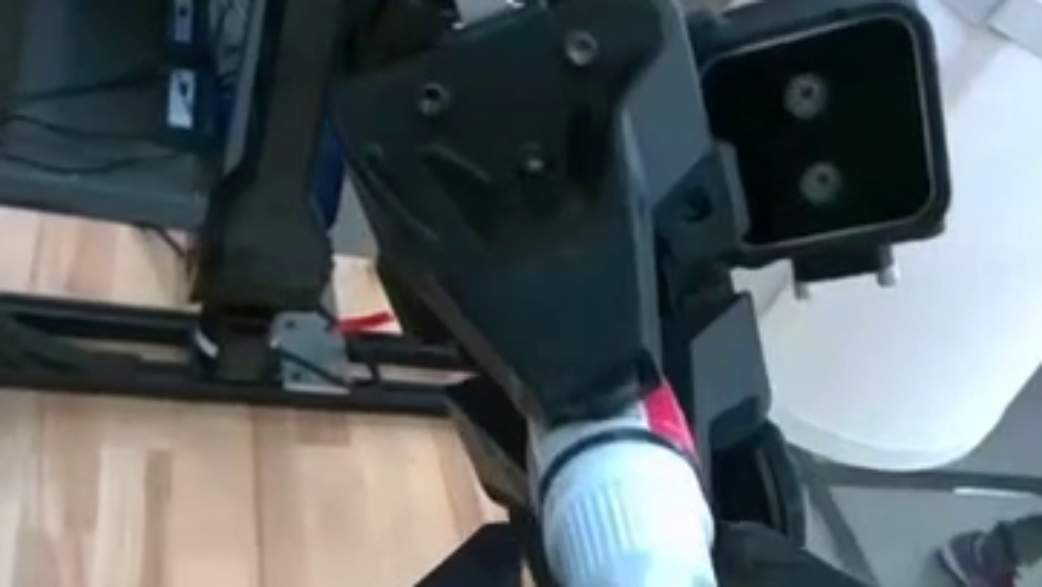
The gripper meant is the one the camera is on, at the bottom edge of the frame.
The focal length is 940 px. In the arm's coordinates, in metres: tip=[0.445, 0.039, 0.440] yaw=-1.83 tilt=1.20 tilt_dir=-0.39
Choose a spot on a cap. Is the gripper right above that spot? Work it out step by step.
Cap: at (631, 571)
Spot straight below the gripper: (639, 571)
Error right in the image ~ -0.009 m
Error up in the image ~ -0.015 m
Image right, in the arm's axes = (cos(yaw), sin(yaw)) = (cos(-1.83), sin(-1.83)) = (-0.256, -0.967)
Image up, in the arm's axes = (-sin(yaw), cos(yaw)) = (0.967, -0.256)
Move = error right * image right + error up * image up = -0.009 * (-0.256, -0.967) + (-0.015) * (0.967, -0.256) = (-0.012, 0.013) m
Goal = tip + move = (0.445, 0.039) + (-0.012, 0.013) = (0.433, 0.052) m
Distance to move = sqrt((-0.012)**2 + 0.013**2) = 0.018 m
Lined up (within 0.02 m)? 0.018 < 0.02, so yes
